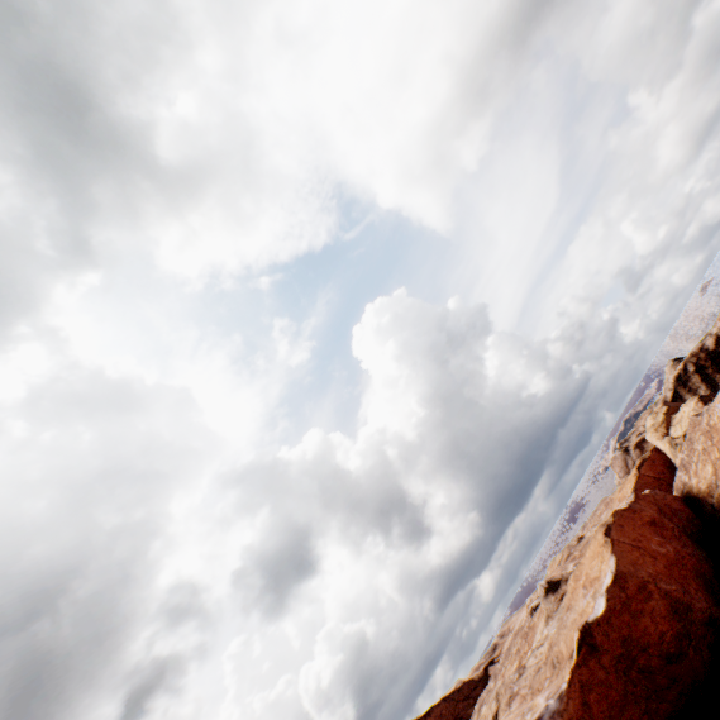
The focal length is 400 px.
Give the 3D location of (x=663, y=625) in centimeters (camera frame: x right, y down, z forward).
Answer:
(1938, 1701, 2602)

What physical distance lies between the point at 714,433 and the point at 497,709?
106ft

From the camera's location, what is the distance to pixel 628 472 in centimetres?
7350

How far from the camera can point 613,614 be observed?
84.9 ft

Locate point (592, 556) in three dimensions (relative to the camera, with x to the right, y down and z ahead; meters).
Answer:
(18.70, 15.83, 32.73)

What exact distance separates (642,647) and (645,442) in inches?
2152

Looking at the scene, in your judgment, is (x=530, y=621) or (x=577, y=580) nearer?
(x=577, y=580)

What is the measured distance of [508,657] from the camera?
49.9m

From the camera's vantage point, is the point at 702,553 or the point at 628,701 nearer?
the point at 628,701

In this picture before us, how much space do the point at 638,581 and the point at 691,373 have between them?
5120 cm

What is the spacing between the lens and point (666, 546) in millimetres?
31847

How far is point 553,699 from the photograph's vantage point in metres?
23.2

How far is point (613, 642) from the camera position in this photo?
25.2 m

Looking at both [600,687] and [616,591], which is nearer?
[600,687]

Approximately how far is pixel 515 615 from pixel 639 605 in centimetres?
6303

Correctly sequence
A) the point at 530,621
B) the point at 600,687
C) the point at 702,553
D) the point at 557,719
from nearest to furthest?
the point at 557,719 < the point at 600,687 < the point at 702,553 < the point at 530,621

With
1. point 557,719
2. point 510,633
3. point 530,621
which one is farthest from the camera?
point 510,633

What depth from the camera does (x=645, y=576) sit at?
2803 cm

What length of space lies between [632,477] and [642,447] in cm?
1701

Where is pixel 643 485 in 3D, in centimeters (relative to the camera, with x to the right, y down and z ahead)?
(3769, 1677, 5453)

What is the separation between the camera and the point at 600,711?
22917mm

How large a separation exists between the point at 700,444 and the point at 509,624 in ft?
180

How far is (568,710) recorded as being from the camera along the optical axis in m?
22.4
